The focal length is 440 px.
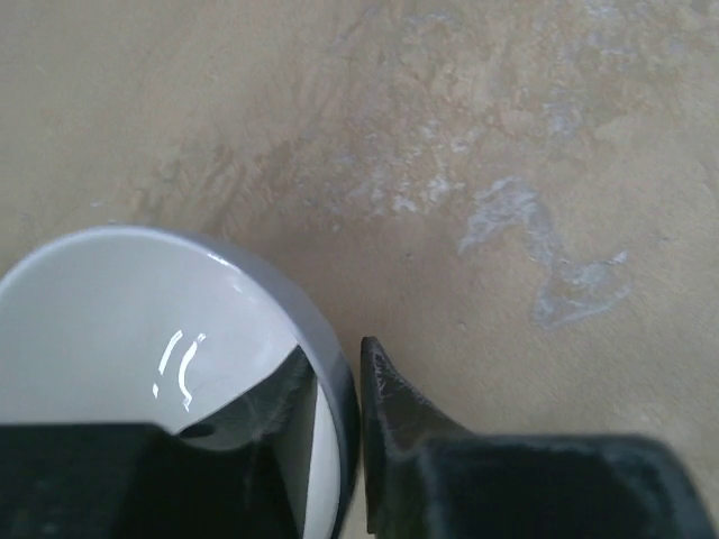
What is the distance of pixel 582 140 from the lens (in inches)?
5.95

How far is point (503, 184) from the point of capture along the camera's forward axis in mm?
157

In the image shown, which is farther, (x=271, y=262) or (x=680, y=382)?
(x=271, y=262)

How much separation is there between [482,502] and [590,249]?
141mm

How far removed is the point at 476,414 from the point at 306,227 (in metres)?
0.096

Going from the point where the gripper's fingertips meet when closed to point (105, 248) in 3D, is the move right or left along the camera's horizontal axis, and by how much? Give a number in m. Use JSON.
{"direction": "left", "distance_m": 0.070}

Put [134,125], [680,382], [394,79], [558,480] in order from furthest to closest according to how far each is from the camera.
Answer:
[134,125]
[394,79]
[680,382]
[558,480]

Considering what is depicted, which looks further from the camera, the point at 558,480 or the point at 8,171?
the point at 8,171

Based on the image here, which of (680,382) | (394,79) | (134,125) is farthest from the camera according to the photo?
(134,125)

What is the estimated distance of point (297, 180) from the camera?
0.177 meters

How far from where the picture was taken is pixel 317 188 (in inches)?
6.90

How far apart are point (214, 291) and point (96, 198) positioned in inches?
3.94

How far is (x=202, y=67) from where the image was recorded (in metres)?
0.190

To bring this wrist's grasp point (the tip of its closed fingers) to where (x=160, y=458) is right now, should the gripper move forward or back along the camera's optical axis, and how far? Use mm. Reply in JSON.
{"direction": "back", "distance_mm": 113}

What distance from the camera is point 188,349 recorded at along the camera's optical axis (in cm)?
16.0

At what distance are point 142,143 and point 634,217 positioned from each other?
0.203m

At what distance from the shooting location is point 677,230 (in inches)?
5.63

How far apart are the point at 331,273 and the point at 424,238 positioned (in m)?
0.038

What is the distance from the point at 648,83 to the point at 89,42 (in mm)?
241

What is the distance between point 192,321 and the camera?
0.155 m

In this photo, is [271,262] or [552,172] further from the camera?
[271,262]

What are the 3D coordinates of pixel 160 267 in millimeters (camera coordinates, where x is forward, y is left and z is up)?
(141, 67, 2)

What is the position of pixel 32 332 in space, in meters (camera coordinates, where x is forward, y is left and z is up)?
(0.130, 0.100, -0.018)

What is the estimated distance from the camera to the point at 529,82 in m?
0.156

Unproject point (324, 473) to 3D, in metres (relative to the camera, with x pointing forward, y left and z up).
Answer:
(0.133, 0.013, -0.061)

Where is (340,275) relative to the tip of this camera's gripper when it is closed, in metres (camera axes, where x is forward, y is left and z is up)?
(0.023, 0.001, 0.024)

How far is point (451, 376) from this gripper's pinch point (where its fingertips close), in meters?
0.043
